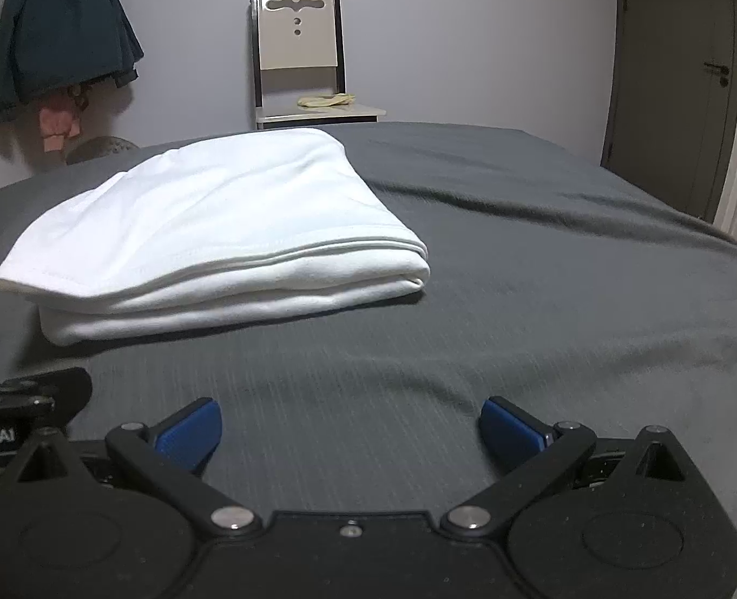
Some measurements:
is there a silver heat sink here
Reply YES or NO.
NO
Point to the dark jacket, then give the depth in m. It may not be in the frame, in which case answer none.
<63, 25>, 0.79 m
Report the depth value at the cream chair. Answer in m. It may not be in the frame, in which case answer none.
1.46
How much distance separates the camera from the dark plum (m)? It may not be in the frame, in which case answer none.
none
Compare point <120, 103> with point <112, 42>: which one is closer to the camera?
point <112, 42>
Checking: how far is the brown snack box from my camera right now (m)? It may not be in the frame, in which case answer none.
none
